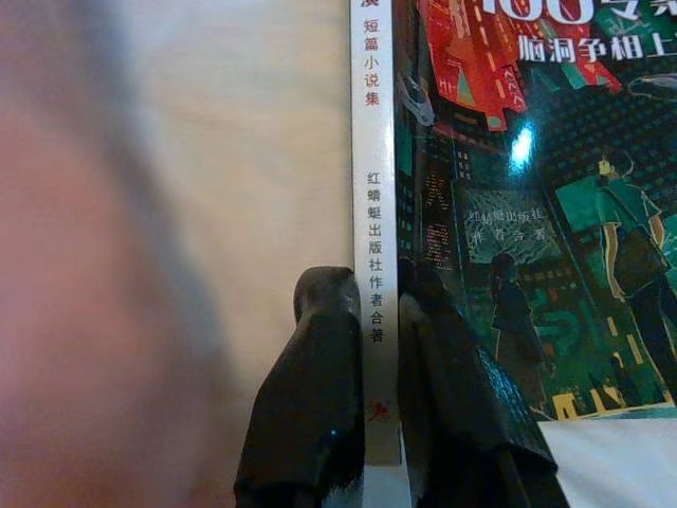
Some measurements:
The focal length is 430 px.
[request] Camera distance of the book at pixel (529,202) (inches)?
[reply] 5.3 in
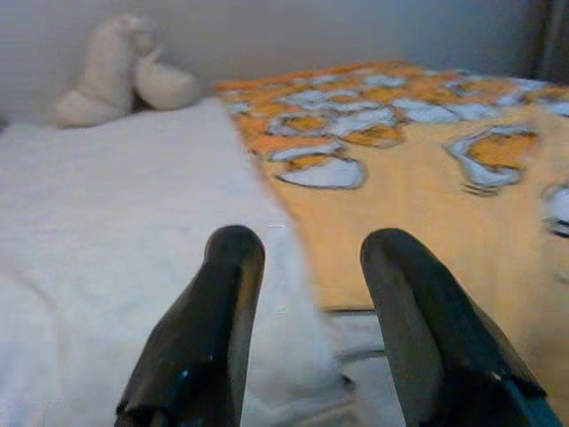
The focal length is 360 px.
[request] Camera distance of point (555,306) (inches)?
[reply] 13.4 in
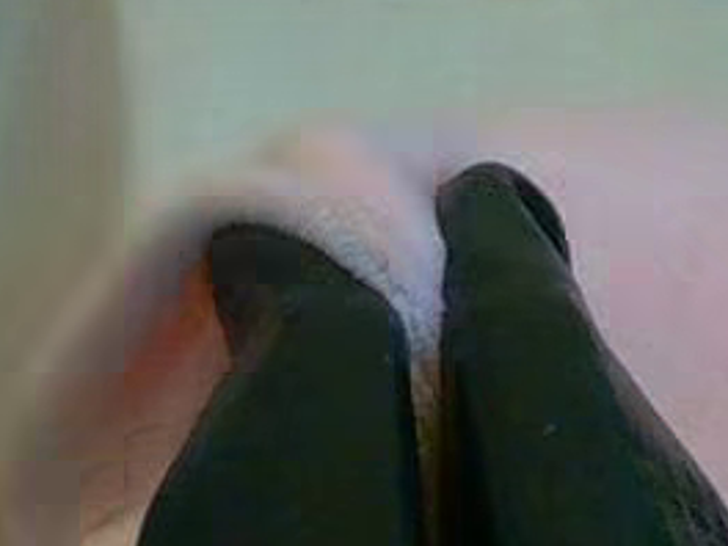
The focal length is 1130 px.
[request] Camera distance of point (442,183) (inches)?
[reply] 4.0 in
